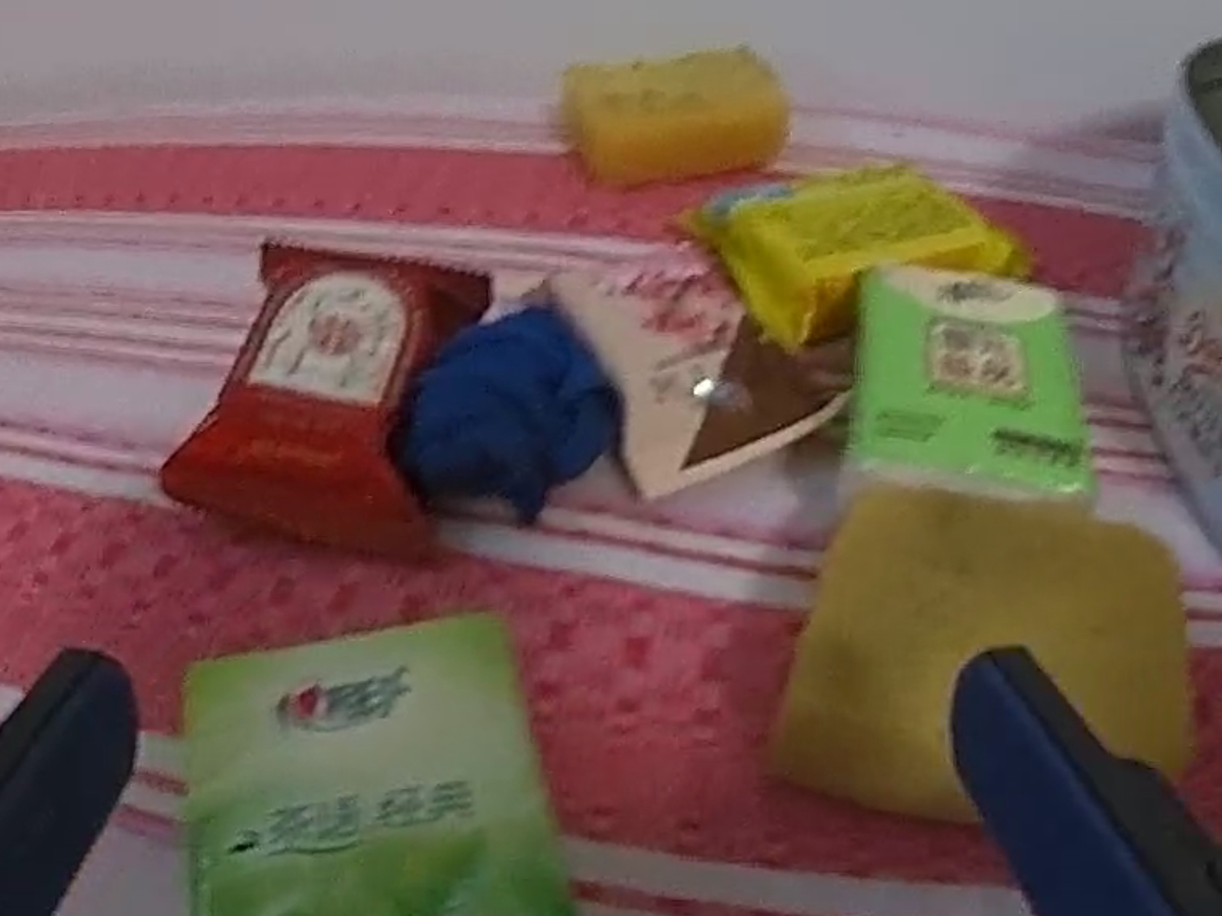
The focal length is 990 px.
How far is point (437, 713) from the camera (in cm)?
13.0
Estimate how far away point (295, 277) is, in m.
0.21
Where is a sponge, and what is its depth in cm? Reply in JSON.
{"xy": [697, 115], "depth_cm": 28.6}
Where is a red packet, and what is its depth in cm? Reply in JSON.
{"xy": [287, 448], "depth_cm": 18.4}
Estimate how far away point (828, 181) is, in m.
0.26
